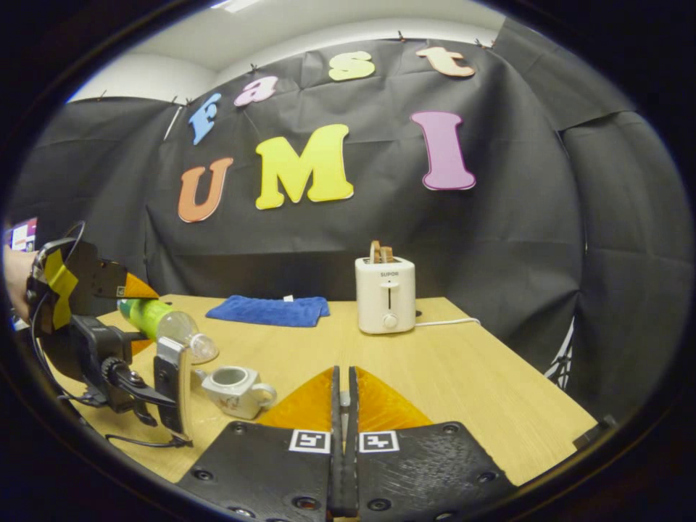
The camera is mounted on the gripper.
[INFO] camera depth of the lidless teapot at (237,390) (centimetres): 19
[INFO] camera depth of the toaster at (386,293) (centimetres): 46
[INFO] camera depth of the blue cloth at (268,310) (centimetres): 64
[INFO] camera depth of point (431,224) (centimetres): 66
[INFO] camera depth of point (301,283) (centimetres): 78
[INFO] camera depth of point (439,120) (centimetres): 57
